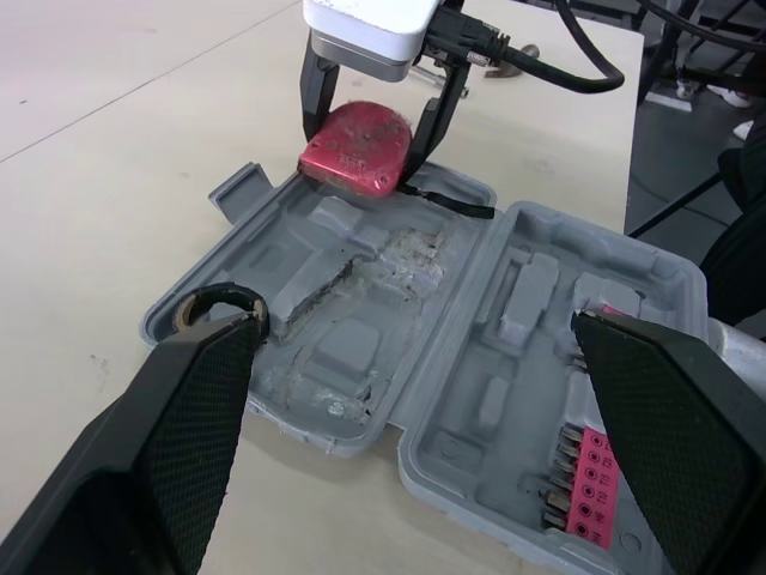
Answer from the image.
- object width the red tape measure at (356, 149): 5.5 cm.
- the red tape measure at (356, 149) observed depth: 27.8 cm.
